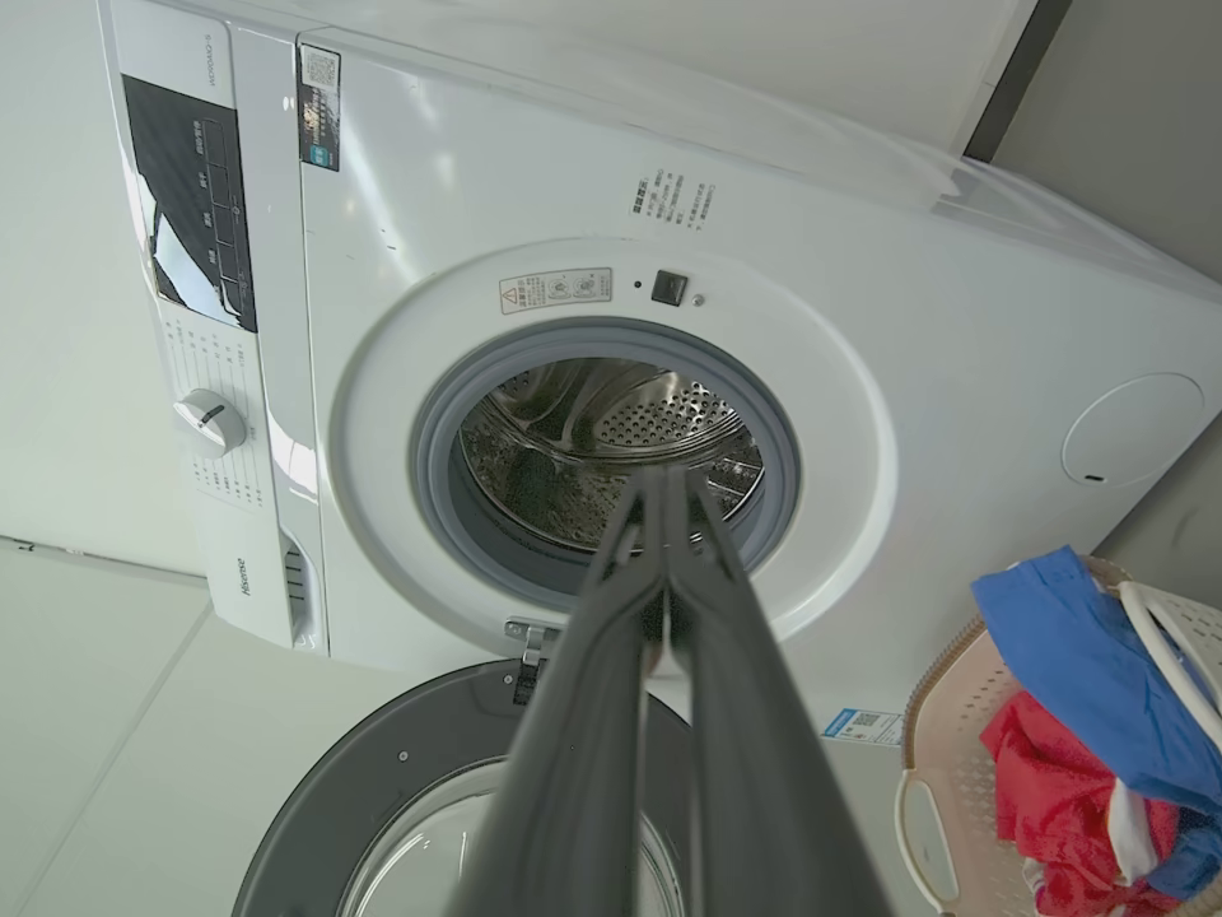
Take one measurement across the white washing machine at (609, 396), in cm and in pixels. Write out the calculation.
Actual span ~ 81.0 cm
Opposite edges: (143, 254), (1095, 544)
Span in pixels = sqrt((1095 - 143)**2 + (544 - 254)**2) = 995 px
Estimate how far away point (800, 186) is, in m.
0.384
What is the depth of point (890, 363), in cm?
45.6
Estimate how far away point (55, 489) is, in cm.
137.1
